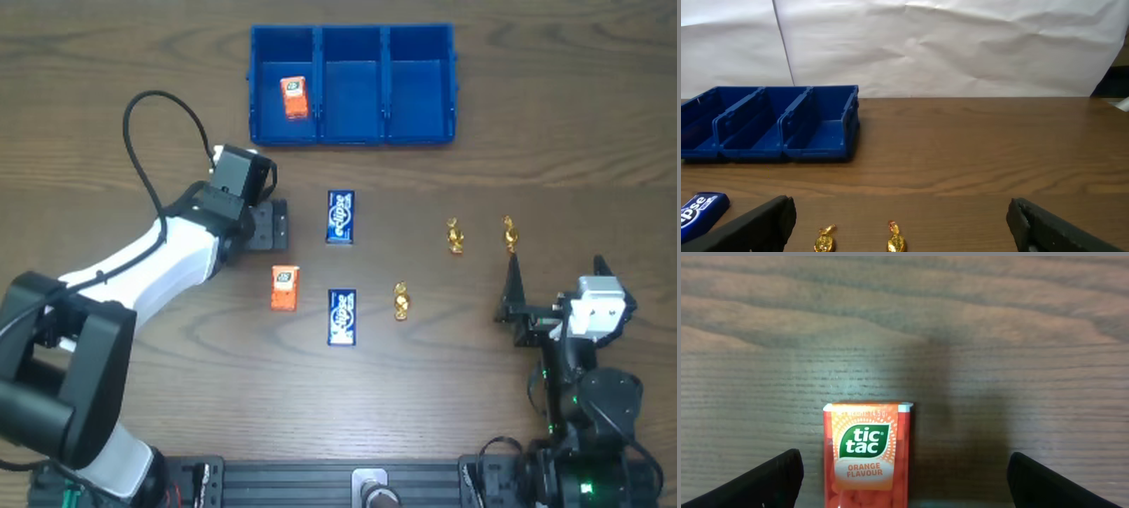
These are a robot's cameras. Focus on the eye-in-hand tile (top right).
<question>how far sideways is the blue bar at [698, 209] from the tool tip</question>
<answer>left 9.7 inches</answer>
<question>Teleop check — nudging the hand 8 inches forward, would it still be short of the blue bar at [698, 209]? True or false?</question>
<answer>false</answer>
